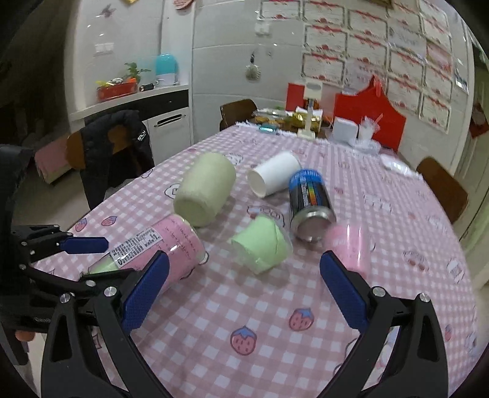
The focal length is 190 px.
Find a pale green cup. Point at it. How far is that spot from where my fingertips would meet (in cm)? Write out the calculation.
Where the fingertips would meet: pixel (245, 251), depth ≈ 12.9 cm
Pale green cup: pixel (205, 193), depth ≈ 24.6 cm
Forward = object depth - fingertip depth = 24.6 - 12.9 = 11.7 cm
Right of the fingertips ≈ -5.3 cm
Down from the fingertips ≈ -4.5 cm
Straight-line distance = √(forward² + right² + down²) = √(11.7² + (-5.3)² + (-4.5)²) = 13.6 cm
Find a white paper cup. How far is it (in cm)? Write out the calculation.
Pixel: (273, 178)
Edge pixels: (251, 189), (299, 161)
Size in pixels = √((299 - 251)² + (189 - 161)²) = 56 px
Physical size ≈ 10.4 cm
Depth = focal length · physical size / size in pixels = 190 · 10.4 / 56 = 35.3 cm
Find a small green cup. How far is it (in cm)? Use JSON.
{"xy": [263, 245], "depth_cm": 19.5}
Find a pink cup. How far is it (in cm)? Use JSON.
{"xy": [351, 248], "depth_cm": 18.5}
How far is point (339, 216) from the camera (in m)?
0.313
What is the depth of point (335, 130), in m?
0.709
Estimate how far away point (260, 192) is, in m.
0.340
